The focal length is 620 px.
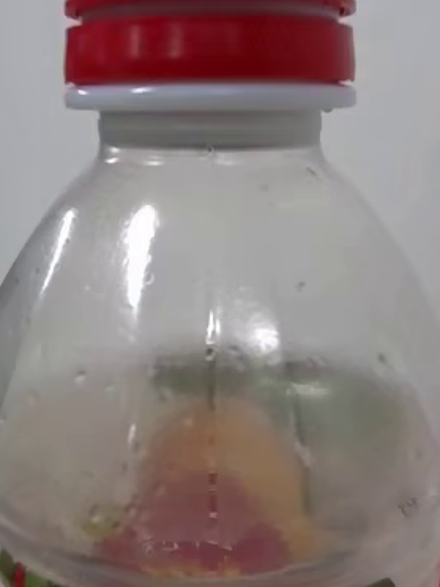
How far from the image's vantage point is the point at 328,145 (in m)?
0.461

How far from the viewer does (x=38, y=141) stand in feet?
2.623

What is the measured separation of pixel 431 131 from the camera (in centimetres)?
40.1

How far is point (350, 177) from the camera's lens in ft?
1.487

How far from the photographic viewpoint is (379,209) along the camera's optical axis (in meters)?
0.440

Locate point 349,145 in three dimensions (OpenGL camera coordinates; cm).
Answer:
(9.0, 10.1, -44.8)

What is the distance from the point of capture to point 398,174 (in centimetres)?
42.4

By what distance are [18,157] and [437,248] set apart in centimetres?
62.3

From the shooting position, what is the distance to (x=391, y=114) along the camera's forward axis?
420 mm

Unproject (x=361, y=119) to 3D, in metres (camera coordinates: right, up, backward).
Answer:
(0.096, 0.116, -0.437)

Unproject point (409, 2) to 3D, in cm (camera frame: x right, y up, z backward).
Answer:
(11.4, 17.4, -39.8)

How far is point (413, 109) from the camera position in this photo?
1.338ft

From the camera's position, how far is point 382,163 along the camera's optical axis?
431 millimetres
